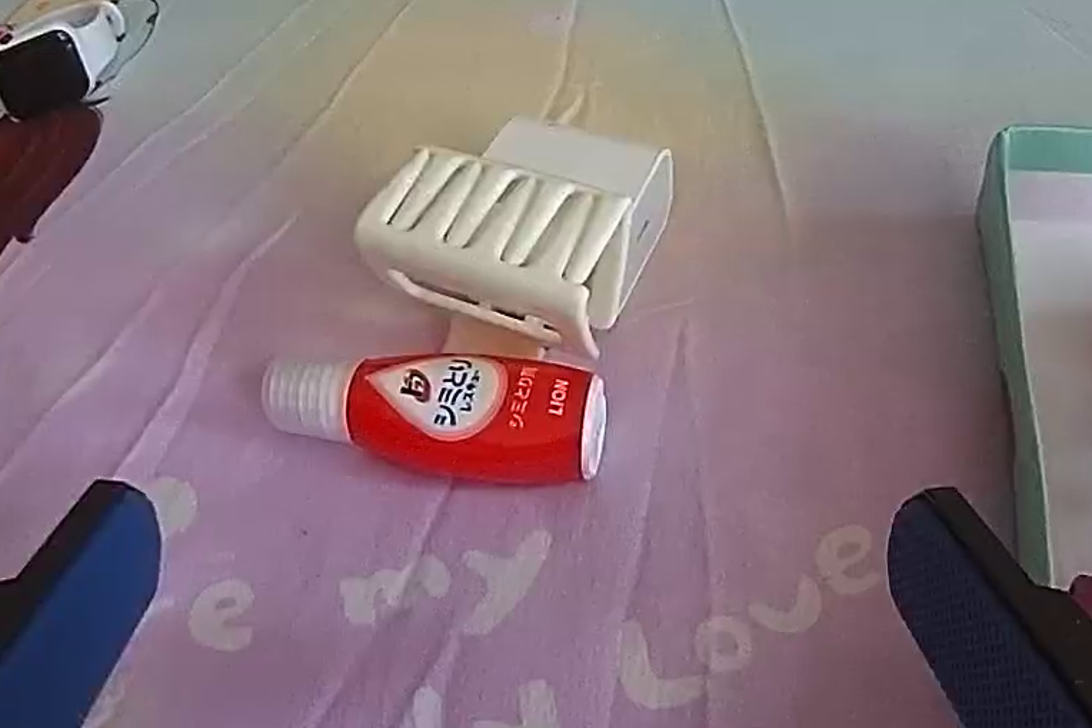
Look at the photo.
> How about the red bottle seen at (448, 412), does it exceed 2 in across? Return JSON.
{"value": false}
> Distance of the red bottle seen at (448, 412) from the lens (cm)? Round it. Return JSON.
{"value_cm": 17}
